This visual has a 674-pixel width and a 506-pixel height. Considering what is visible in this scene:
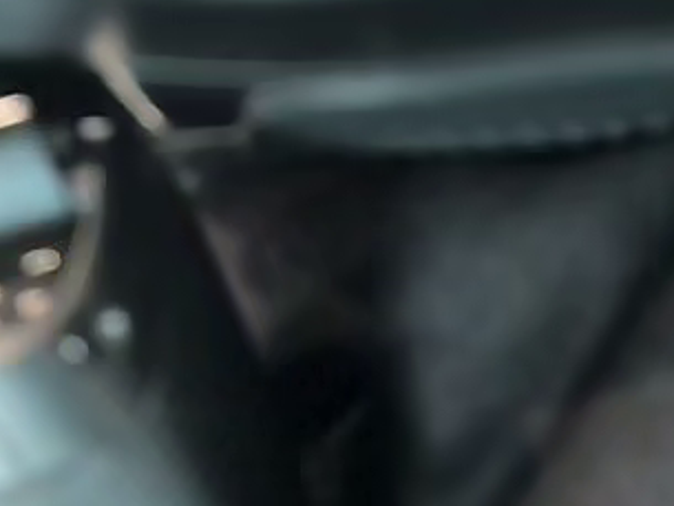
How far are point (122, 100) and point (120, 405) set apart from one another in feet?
0.112

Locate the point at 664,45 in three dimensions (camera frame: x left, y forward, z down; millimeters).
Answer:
(-36, 75, -22)

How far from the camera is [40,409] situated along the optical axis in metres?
0.056

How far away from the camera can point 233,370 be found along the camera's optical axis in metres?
0.070

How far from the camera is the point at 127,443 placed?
60 mm

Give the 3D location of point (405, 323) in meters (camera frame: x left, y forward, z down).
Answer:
(-0.010, 0.093, 0.010)

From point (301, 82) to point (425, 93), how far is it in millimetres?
14

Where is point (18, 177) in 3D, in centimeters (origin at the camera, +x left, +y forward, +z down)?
(2.9, 6.4, -0.6)

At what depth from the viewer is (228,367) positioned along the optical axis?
0.069m

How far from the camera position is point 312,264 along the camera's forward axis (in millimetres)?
101

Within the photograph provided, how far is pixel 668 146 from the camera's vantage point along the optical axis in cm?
10.7

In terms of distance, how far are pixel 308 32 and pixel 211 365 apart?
3.5 cm

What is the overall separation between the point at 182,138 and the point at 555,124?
0.046 metres

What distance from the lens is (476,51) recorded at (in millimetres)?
74

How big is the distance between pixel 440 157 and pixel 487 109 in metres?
0.025

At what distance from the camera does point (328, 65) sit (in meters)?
0.075

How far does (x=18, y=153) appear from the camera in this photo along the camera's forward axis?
6.4cm
